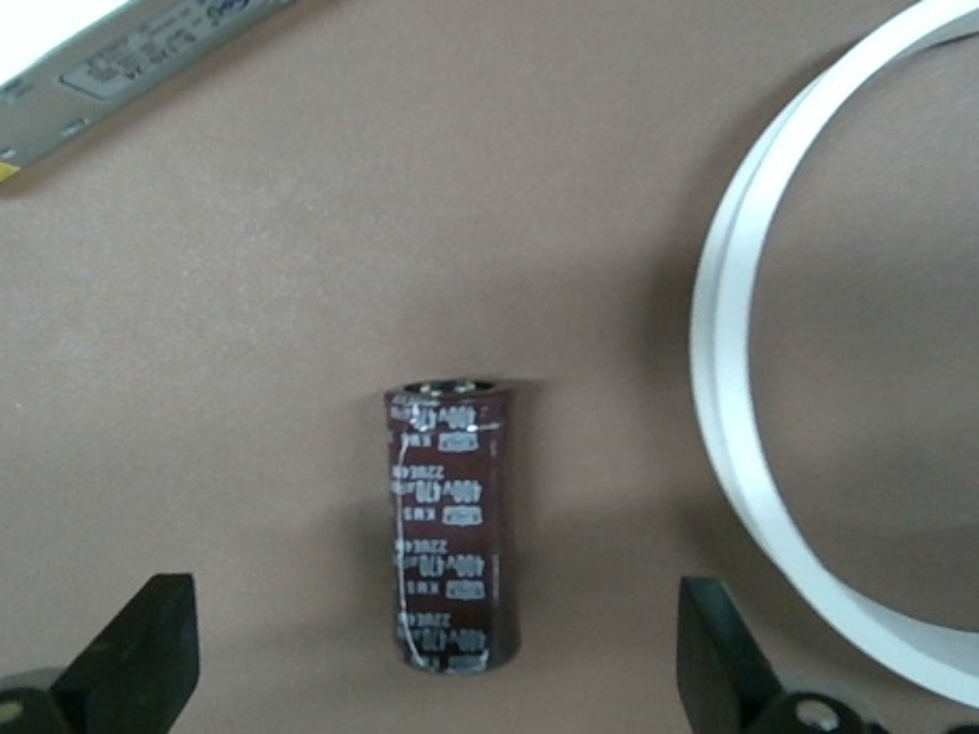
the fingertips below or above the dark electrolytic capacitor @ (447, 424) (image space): below
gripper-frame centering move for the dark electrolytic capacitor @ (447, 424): 0.1 in to the right, 1.5 in up
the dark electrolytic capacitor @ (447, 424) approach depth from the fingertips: 0.6 in
